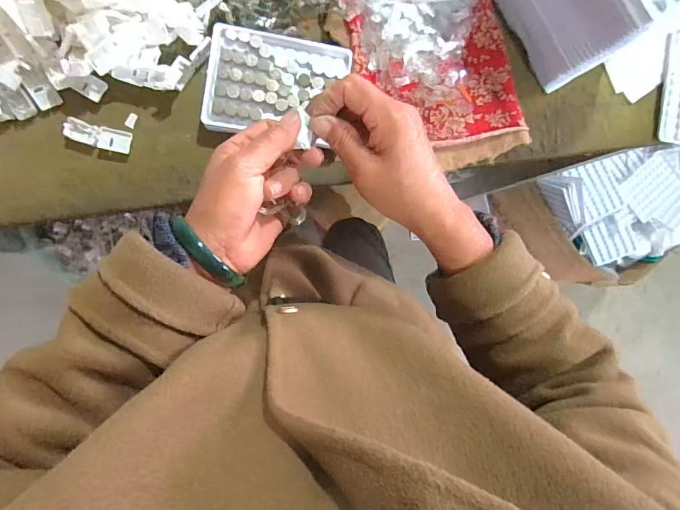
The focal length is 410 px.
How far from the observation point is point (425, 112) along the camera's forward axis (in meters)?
0.41

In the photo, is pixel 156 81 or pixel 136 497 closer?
pixel 136 497

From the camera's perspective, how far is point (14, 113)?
366 mm

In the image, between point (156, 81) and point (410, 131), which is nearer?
point (410, 131)

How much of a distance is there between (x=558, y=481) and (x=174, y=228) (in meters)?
0.26

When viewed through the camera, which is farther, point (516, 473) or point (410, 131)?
point (410, 131)

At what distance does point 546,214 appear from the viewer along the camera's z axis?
90.8cm

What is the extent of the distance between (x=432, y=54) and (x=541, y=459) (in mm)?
364

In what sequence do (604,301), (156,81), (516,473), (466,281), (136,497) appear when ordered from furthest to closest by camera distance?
1. (604,301)
2. (156,81)
3. (466,281)
4. (516,473)
5. (136,497)

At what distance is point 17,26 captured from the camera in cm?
33.0

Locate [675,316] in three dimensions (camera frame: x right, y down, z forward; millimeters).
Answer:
(1004, 184, 1232)

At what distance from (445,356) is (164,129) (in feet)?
1.06

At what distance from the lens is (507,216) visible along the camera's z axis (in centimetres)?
104.4

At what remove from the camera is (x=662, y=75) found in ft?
1.48

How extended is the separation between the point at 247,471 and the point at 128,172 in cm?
30.7

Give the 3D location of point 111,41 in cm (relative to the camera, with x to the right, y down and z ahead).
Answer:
(-19.5, -18.2, 35.4)

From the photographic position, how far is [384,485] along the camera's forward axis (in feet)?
0.51

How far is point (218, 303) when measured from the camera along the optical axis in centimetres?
28.7

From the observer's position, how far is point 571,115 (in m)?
0.44

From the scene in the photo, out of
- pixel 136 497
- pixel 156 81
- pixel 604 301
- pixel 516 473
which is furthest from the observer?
pixel 604 301

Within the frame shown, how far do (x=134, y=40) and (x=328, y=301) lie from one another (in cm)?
29.4

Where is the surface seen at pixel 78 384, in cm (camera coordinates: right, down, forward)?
(-16.2, 8.0, 25.8)

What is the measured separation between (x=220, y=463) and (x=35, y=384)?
14.6 cm
